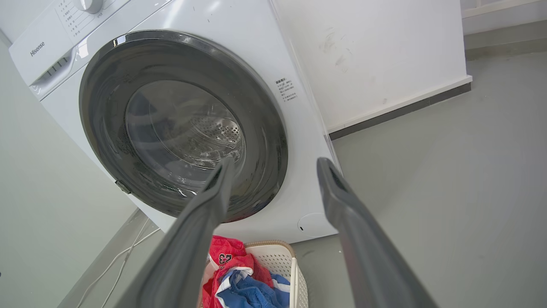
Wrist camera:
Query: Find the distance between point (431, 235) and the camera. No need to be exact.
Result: About 55 centimeters.
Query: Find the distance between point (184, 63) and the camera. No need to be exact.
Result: About 38 centimeters.
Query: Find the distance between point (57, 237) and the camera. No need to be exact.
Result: About 97 centimeters.
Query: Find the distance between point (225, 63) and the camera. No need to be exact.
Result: About 36 centimeters.
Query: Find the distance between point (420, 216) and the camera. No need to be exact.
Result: About 60 centimeters.
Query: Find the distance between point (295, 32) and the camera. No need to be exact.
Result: About 89 centimeters.
